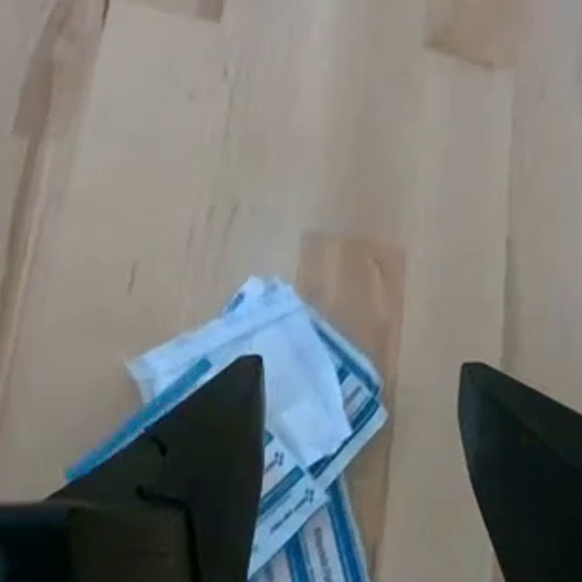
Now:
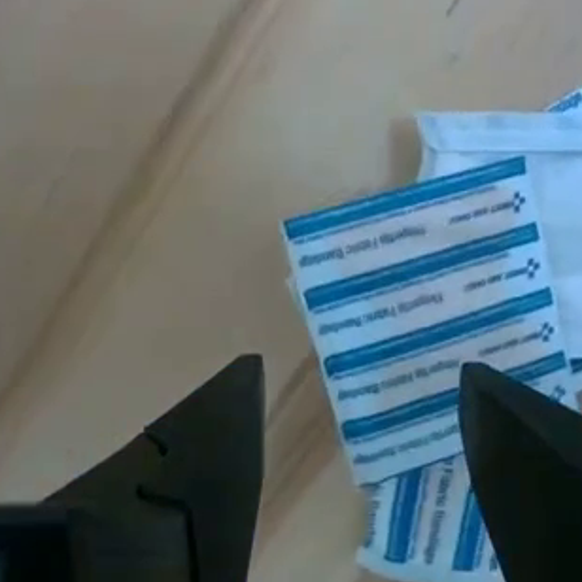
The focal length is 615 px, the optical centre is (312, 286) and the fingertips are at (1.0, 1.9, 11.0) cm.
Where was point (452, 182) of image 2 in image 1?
[166, 394]
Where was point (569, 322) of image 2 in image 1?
[293, 443]
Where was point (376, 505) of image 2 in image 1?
out of view
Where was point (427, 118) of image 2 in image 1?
[137, 360]
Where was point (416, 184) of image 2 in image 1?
[144, 407]
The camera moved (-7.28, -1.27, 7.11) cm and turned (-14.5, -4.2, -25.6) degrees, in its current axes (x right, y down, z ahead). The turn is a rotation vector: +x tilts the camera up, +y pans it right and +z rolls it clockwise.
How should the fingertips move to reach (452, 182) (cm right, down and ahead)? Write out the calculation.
Same point in image 1: (166, 394)
Lens distortion: small
With the camera's turn undone = (166, 394) rotated by (14.5, 4.2, 25.6) degrees = (214, 179)
Parallax in x = 214 - 452 = -238 px
Pixels from centre = 214 - 312 = -98 px
Depth = (focal length * move right - pixels from centre * move ahead) / parallax = (615 * (-7.28) - (-98) * 7.11) / (-238) = (-4477.2 - (-696.78)) / (-238) = -3780.42 / (-238) = 15.9 cm
Right of the camera = (x - centre x) * depth / focal length = (452 - 312) * 15.9 / 615 = 3.6 cm
Down from the camera = (y - centre y) * depth / focal length = (182 - 286) * 15.9 / 615 = -2.7 cm
Offset = (right, down, depth) - fingertips = (3.6, -2.7, 15.9) - (1.0, 1.9, 11.0) = (2.6, -4.6, 4.9) cm
Is that point where the fingertips would close? no
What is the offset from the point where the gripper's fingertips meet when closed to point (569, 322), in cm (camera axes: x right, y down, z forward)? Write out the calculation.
Same point in image 1: (293, 443)
Lens distortion: small
With the camera's turn undone = (293, 443) rotated by (14.5, 4.2, 25.6) degrees = (307, 276)
Parallax in x = 307 - 569 = -262 px
Pixels from centre = 307 - 312 = -5 px
Depth = (focal length * move right - pixels from centre * move ahead) / parallax = (615 * (-7.28) - (-5) * 7.11) / (-262) = (-4477.2 - (-35.55)) / (-262) = -4441.65 / (-262) = 17.0 cm
Right of the camera = (x - centre x) * depth / focal length = (569 - 312) * 17.0 / 615 = 7.1 cm
Down from the camera = (y - centre y) * depth / focal length = (322 - 286) * 17.0 / 615 = 1.0 cm
Offset = (right, down, depth) - fingertips = (7.1, 1.0, 17.0) - (1.0, 1.9, 11.0) = (6.1, -0.9, 6.0) cm
Is that point where the fingertips would close? no
